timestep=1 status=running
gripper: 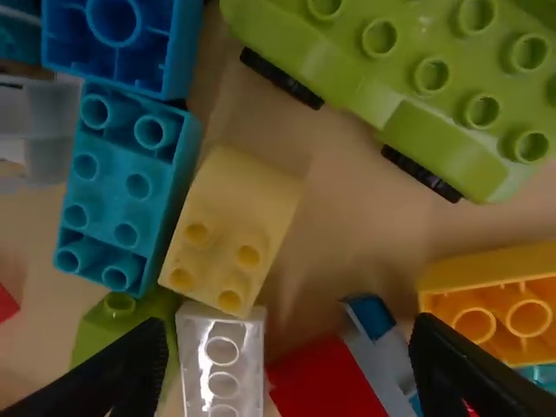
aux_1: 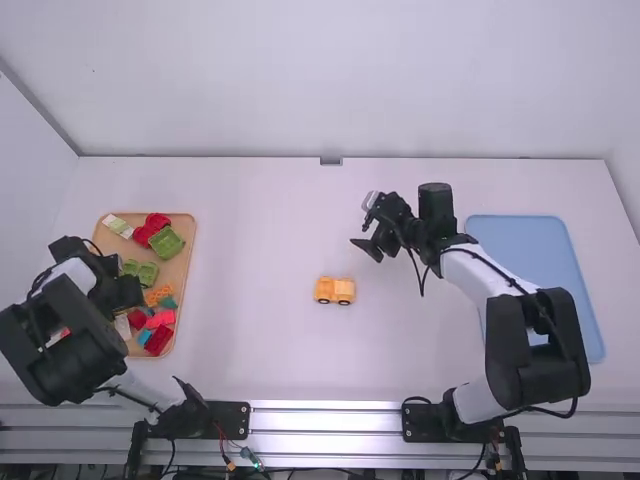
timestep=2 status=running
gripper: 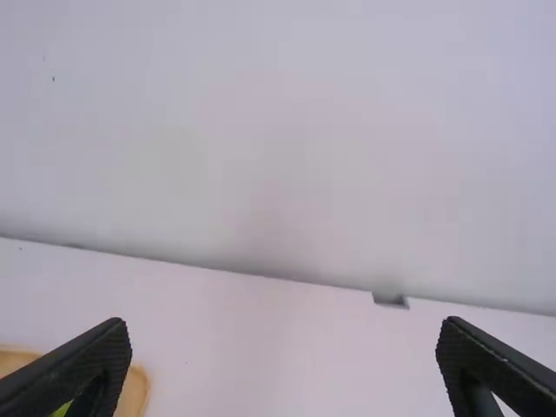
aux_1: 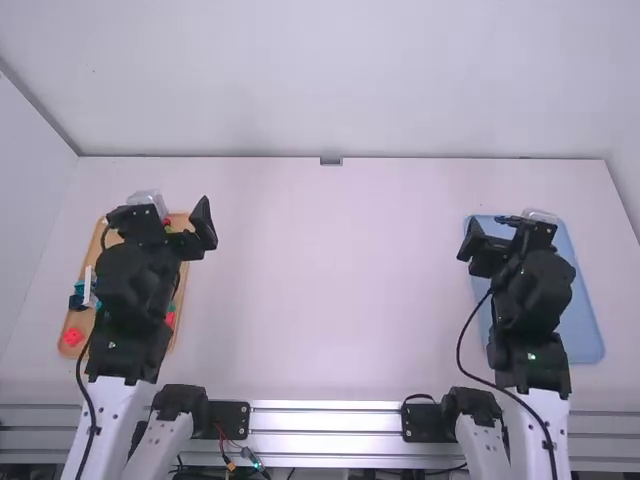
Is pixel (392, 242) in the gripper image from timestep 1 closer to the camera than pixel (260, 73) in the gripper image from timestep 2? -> Yes
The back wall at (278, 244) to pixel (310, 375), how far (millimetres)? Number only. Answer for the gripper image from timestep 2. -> 220
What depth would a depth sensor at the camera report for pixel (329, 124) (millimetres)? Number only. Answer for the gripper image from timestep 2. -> 479
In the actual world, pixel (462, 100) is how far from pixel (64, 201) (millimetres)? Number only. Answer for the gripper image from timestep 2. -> 631
